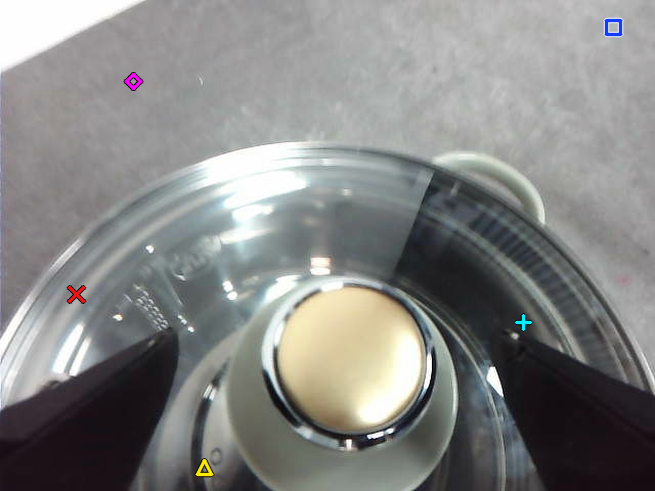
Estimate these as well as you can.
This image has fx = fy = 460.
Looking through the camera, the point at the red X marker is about 18.3 cm away.
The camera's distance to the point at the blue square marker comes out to 51.0 cm.
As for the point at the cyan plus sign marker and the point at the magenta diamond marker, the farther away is the point at the magenta diamond marker.
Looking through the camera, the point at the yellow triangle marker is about 23.4 cm away.
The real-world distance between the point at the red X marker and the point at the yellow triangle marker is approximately 11.1 cm.
